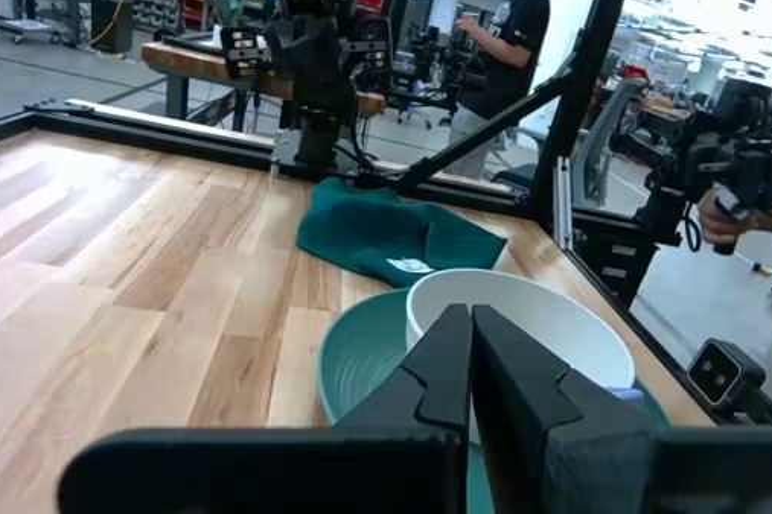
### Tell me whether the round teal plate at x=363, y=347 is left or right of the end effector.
Left

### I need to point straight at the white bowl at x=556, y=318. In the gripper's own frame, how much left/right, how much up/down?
Right by 8.5 centimetres and down by 13.0 centimetres

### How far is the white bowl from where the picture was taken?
About 38.4 centimetres

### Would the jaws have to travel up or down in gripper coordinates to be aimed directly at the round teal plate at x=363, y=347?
Down

